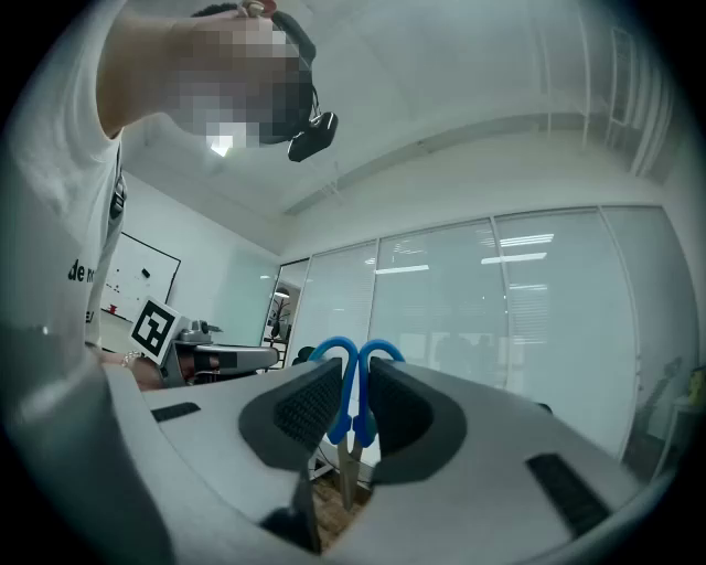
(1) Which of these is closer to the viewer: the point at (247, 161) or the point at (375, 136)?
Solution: The point at (375, 136).
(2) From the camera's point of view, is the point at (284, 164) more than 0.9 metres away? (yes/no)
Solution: yes
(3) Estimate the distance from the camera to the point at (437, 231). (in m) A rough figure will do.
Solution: 1.3 metres or so.
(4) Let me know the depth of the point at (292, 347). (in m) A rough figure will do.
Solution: Its depth is about 1.8 metres.
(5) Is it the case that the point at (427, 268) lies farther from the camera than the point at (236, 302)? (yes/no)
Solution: no
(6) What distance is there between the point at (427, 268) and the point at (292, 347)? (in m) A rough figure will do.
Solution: ~1.7 metres
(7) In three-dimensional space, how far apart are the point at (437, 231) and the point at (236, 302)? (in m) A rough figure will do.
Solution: Just about 2.7 metres.
